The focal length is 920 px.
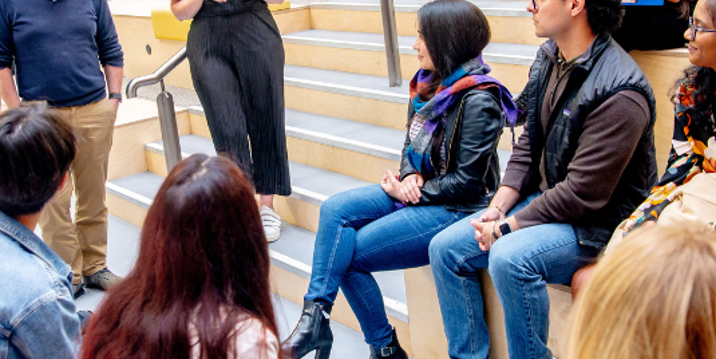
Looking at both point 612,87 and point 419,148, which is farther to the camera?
point 419,148

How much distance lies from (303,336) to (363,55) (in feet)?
7.82

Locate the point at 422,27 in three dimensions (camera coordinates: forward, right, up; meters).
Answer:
(2.70, 0.19, 0.45)

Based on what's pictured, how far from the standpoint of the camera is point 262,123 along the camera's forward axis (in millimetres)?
3701

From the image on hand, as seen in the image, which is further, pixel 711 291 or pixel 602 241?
pixel 602 241

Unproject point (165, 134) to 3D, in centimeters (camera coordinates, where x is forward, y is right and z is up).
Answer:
(389, -82, 19)

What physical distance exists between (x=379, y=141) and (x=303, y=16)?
1787 mm

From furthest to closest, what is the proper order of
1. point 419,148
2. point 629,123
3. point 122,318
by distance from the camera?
point 419,148 > point 629,123 > point 122,318

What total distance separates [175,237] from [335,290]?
4.53ft

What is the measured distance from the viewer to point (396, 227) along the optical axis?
2.69m

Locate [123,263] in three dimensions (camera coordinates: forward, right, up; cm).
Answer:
(414, -106, -38)

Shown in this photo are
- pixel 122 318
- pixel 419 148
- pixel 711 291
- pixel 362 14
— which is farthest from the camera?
pixel 362 14

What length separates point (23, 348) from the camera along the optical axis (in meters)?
1.64

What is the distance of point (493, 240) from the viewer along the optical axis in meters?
2.45

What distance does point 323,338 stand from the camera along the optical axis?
2.78m

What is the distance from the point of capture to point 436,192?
8.93ft

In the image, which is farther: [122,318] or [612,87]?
[612,87]

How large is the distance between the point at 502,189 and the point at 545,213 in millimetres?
239

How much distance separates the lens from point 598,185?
2349mm

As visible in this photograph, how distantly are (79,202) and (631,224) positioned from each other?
2.32m

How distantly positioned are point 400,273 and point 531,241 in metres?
1.11

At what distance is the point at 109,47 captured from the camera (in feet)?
12.2

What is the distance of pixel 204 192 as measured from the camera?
4.58ft
